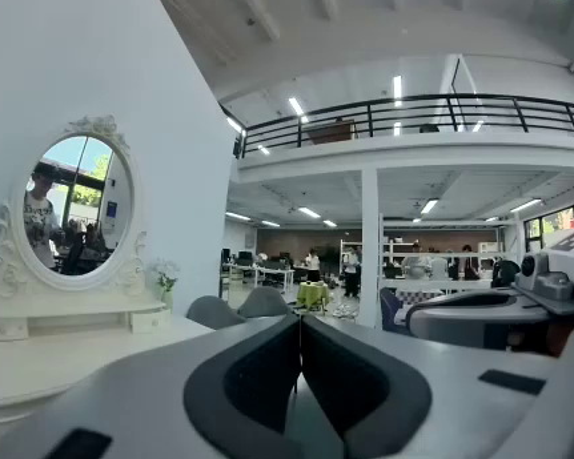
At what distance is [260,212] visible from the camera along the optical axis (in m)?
5.874

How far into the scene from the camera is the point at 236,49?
3.583 m

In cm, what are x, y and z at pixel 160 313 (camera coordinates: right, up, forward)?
(-54.8, -36.6, 77.2)

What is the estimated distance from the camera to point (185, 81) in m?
1.013

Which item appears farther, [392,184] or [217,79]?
[217,79]

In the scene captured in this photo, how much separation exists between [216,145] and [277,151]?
217.6 centimetres

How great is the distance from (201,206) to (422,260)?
397.6cm

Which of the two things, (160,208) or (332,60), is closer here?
(160,208)

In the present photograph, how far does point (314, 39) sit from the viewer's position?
304.1 cm

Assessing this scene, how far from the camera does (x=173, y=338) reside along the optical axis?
0.728 metres

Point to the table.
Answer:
(35, 357)

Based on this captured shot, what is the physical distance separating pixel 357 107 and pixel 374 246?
2.414 metres

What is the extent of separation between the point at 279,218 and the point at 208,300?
5132 millimetres

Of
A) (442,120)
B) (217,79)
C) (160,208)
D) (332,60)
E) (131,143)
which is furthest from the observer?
(217,79)

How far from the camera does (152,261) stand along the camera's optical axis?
92.7 cm

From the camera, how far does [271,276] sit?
641.8cm

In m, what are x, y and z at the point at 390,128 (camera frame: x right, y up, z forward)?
(1.671, 1.636, 2.780)

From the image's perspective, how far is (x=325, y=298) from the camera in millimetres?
4153
